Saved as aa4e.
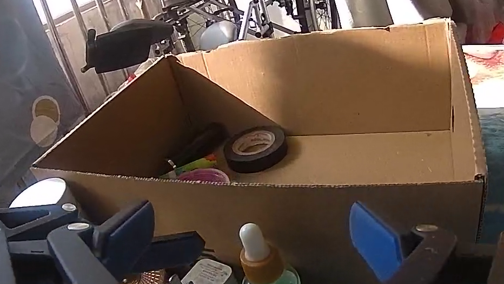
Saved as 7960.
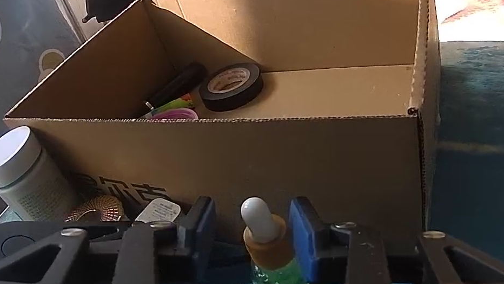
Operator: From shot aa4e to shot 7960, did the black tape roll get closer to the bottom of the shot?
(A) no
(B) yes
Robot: A
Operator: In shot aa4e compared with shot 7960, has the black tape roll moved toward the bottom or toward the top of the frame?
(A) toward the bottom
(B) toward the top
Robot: A
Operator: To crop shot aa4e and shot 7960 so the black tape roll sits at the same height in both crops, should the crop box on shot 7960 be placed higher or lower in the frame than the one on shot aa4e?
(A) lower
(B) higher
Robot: B
